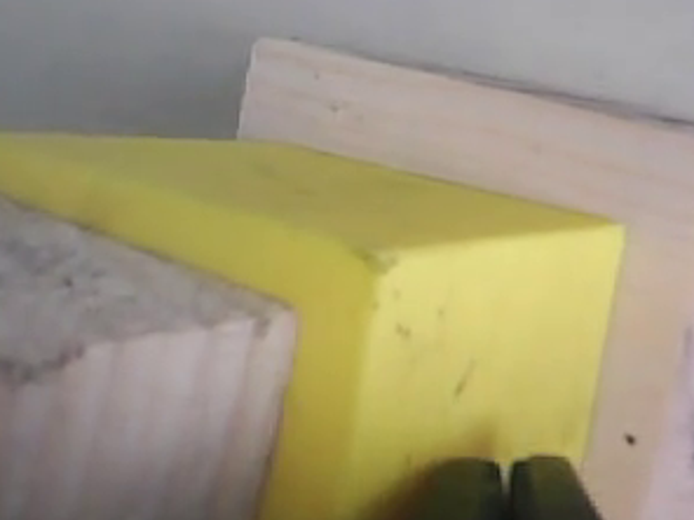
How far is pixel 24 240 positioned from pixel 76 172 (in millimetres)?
13

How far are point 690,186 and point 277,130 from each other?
6.6 cm

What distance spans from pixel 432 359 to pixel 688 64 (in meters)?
0.132

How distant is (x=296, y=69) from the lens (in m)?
0.180

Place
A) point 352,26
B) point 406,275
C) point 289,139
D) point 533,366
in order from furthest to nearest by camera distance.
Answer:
1. point 352,26
2. point 289,139
3. point 533,366
4. point 406,275

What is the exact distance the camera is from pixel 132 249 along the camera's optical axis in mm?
117

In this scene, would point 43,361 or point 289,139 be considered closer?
point 43,361

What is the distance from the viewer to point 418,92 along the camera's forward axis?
168 millimetres

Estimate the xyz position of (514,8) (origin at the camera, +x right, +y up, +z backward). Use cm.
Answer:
(3.6, 5.4, -24.4)

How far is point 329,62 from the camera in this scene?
0.580ft

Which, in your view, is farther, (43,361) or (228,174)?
(228,174)

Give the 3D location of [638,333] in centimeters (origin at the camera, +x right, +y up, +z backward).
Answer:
(3.8, -1.0, -15.0)

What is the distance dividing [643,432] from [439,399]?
4.7 cm

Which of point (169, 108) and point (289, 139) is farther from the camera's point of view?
point (169, 108)

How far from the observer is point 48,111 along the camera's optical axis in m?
0.329

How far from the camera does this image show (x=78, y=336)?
9.0 centimetres

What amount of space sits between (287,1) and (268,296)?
0.597 feet

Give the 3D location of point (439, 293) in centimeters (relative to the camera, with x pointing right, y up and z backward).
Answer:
(0.9, -0.3, -11.2)

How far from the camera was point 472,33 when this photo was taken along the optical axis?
250mm

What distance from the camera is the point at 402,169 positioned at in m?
0.167

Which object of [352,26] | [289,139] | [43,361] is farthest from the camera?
[352,26]

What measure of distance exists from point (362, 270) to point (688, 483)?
87mm

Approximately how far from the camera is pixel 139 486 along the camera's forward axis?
0.097 m
